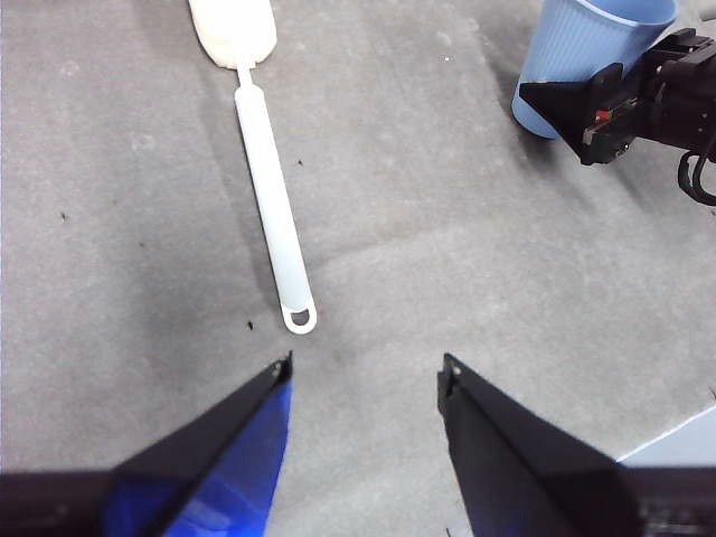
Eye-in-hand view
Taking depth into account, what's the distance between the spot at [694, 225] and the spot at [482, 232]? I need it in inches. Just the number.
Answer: 7.5
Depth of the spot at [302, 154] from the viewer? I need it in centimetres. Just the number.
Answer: 35.1
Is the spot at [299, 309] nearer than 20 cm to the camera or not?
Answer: nope
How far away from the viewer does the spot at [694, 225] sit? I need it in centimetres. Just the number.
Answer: 41.4
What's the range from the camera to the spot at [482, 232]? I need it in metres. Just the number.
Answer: 0.360
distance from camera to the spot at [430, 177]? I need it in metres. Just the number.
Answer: 0.369
